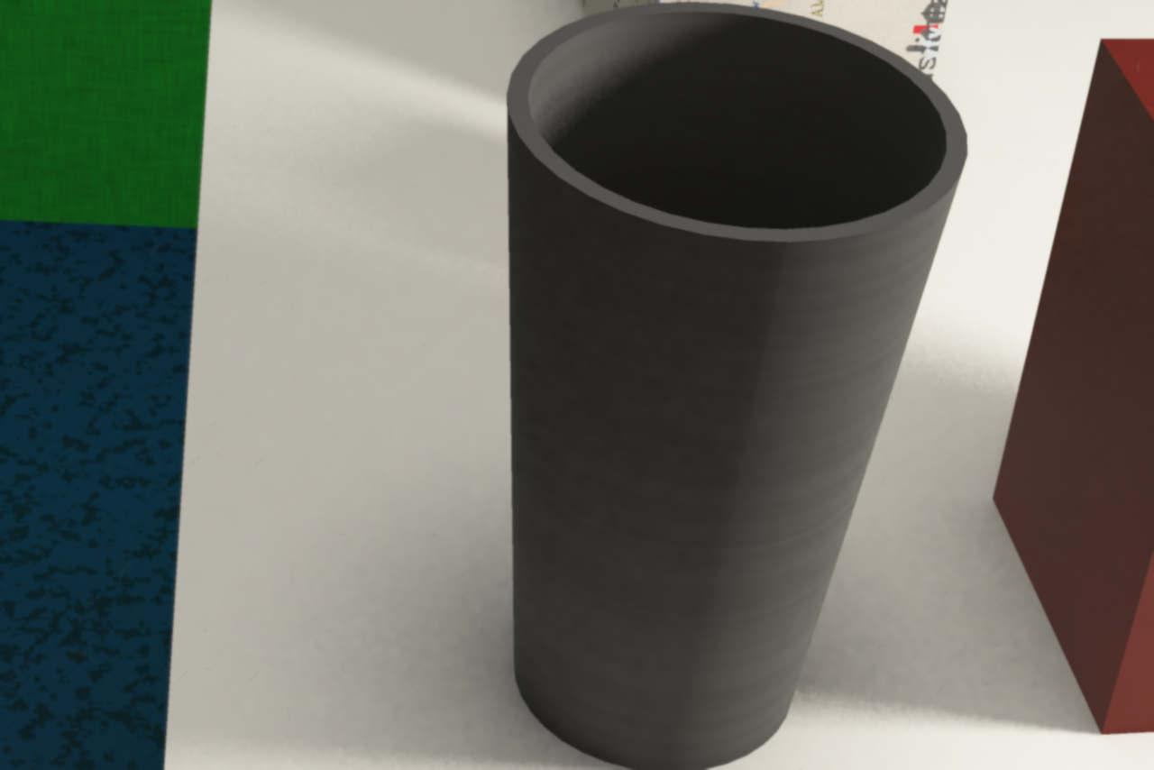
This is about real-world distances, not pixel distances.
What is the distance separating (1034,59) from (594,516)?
0.269 metres

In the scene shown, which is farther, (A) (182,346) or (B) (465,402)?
(A) (182,346)

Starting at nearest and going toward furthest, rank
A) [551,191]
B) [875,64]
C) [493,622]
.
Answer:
[551,191]
[875,64]
[493,622]

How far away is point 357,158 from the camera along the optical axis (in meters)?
0.573

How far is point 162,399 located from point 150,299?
7.4cm

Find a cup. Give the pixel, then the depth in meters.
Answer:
(701, 354), 0.378 meters

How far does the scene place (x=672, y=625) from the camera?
1.355 ft

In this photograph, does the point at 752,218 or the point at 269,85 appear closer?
the point at 752,218

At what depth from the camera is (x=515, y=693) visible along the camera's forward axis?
1.463 feet

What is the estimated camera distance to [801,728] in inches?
17.56

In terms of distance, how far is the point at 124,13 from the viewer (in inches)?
47.81

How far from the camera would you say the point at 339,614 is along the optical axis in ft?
1.501

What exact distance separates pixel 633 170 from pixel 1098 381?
0.086 meters

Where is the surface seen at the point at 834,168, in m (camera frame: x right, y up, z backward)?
(0.039, 0.033, -0.421)

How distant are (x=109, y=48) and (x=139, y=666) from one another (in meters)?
0.316

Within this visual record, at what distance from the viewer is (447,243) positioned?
0.550 metres

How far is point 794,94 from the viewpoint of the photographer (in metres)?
0.419

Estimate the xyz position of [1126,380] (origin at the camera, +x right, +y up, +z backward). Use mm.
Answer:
(86, 1, -438)
